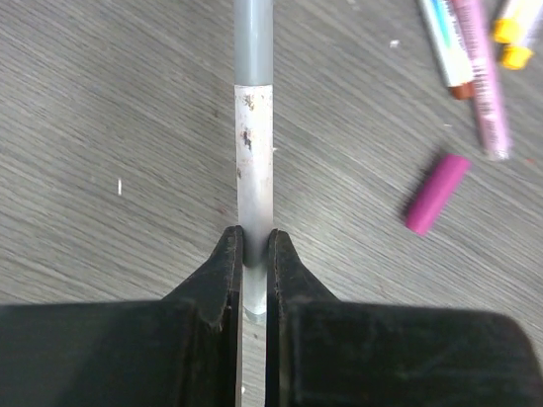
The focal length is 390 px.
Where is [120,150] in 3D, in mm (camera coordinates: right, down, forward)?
(-64, -22, 161)

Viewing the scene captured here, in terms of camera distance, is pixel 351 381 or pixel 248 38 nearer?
pixel 351 381

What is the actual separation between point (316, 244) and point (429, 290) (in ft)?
0.24

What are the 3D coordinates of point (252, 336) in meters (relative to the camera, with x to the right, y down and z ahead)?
(-0.010, 0.068, 0.200)

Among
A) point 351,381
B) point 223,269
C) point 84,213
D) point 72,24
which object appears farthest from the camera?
point 84,213

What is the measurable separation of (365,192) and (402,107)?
44mm

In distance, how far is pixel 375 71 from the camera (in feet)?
0.58

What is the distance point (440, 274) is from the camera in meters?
0.21

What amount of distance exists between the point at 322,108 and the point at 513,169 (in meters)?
0.11

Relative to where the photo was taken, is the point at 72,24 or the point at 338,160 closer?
the point at 72,24

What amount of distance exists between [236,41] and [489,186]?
0.524 ft

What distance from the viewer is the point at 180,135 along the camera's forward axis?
0.17 m

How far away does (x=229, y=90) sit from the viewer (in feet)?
0.54

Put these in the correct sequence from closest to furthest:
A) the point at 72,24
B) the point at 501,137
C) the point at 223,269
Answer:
1. the point at 223,269
2. the point at 72,24
3. the point at 501,137

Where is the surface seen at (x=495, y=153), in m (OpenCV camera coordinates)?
(0.110, -0.025, 0.193)

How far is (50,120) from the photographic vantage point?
0.15 meters

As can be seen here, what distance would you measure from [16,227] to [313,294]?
140 millimetres

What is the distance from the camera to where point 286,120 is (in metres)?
0.17

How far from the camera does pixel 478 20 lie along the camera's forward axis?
0.558 ft

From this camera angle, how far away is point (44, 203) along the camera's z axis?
160mm

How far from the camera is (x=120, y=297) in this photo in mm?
179

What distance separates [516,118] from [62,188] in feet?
0.72

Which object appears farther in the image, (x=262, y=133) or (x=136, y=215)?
(x=136, y=215)
